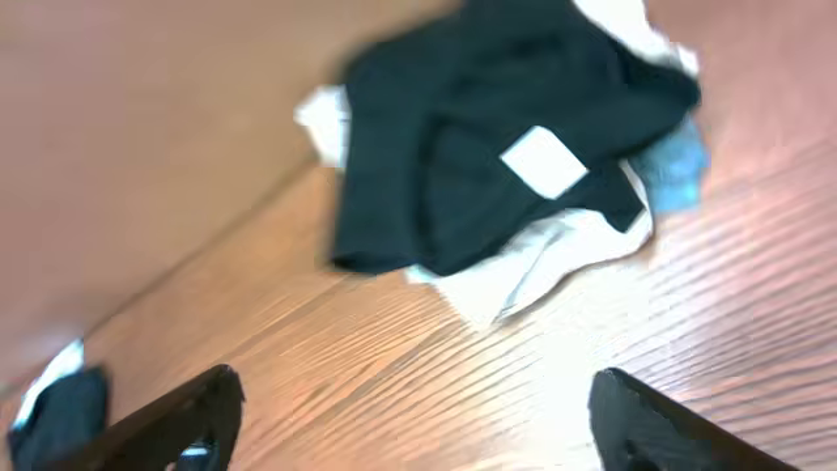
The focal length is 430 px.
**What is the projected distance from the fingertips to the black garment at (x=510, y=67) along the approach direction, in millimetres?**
approximately 207mm

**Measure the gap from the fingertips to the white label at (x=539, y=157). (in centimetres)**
approximately 17.9cm

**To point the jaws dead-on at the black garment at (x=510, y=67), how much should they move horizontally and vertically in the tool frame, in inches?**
2.3in to the right, then 2.2in up

